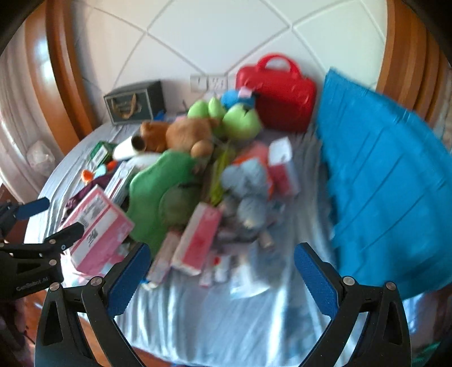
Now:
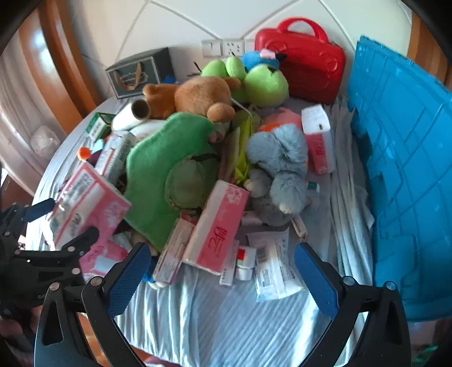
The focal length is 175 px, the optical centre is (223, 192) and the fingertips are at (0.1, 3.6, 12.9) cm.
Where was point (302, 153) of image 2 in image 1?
[263, 181]
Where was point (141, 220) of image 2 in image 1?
[139, 233]
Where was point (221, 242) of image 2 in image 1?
[201, 250]
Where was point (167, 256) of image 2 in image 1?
[159, 260]
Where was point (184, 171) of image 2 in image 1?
[173, 195]
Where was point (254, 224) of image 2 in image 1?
[228, 237]
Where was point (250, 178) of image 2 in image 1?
[223, 201]
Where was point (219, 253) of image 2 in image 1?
[200, 258]
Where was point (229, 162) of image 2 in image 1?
[208, 188]
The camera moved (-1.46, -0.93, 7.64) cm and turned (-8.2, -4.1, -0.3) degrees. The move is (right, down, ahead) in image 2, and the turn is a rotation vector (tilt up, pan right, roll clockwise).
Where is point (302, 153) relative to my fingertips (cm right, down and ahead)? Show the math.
Match in image 1: (263, 181)
Lens distortion: too large to triangulate
Depth by eye ≈ 21.0 cm
Right of the camera ≈ 10.5 cm
Down from the camera ≈ -5.1 cm
From the fingertips = (right, down, depth) - fingertips = (10.5, -5.1, 21.0) - (0.1, 3.6, 12.9) = (10.4, -8.7, 8.1) cm
Between the fingers? no
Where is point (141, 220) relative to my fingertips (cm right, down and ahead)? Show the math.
Match in image 1: (139, 233)
Lens distortion: too large to triangulate
Depth by eye ≈ 21.9 cm
Right of the camera ≈ -11.2 cm
Down from the camera ≈ 3.8 cm
From the fingertips = (right, down, depth) - fingertips = (-11.2, 3.8, 21.9) - (0.1, 3.6, 12.9) = (-11.3, 0.2, 9.0) cm
Between the fingers? no
